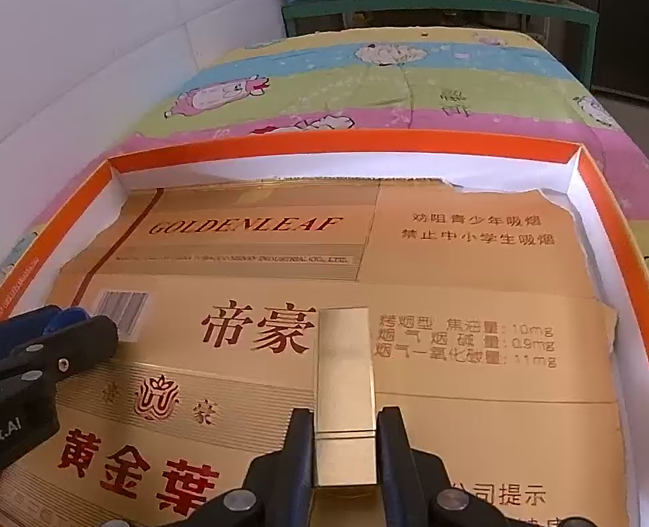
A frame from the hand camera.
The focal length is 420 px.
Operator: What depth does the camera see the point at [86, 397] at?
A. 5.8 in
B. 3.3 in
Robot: A
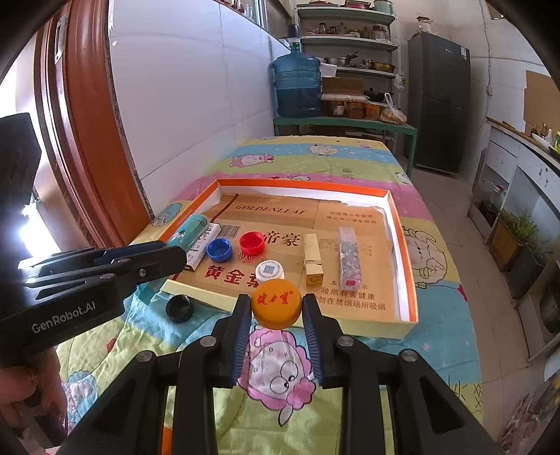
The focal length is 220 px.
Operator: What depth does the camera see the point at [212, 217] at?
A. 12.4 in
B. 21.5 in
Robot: A
